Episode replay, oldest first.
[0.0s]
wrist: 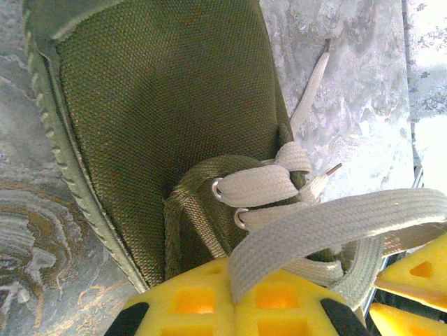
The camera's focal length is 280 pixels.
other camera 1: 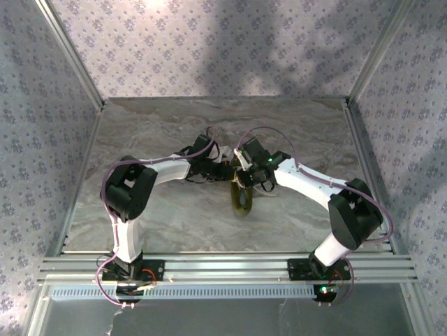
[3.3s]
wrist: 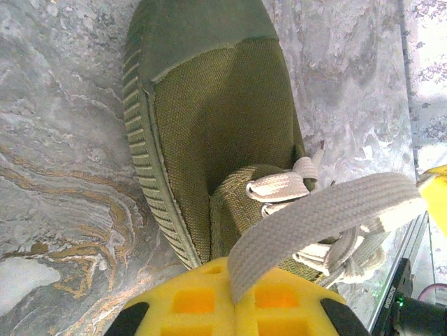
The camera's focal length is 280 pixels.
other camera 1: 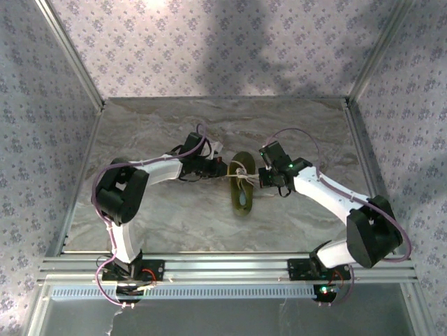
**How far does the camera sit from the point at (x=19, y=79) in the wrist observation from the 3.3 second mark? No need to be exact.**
About 10 centimeters.

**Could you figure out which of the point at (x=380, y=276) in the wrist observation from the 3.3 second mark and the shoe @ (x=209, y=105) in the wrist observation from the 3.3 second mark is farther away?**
The point at (x=380, y=276) in the wrist observation from the 3.3 second mark.

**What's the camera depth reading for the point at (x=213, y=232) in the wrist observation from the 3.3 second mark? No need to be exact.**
About 12 centimeters.

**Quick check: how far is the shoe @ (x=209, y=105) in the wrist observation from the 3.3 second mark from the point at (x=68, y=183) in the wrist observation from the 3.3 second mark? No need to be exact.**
About 7 centimeters.

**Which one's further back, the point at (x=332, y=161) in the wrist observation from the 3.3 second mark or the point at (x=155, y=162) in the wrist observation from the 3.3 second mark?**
The point at (x=332, y=161) in the wrist observation from the 3.3 second mark.

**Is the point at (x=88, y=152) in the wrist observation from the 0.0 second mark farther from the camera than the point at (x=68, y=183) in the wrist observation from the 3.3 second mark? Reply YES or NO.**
NO.

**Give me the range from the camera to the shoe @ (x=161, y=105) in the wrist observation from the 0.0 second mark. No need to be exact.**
About 9 centimeters.

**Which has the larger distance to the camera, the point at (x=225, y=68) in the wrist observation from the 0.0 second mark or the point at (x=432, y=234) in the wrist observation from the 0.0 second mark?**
The point at (x=225, y=68) in the wrist observation from the 0.0 second mark.

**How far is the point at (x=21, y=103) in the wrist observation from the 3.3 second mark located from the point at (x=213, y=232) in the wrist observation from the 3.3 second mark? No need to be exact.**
About 9 centimeters.

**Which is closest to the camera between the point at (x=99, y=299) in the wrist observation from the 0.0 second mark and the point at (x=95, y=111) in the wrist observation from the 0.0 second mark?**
The point at (x=95, y=111) in the wrist observation from the 0.0 second mark.

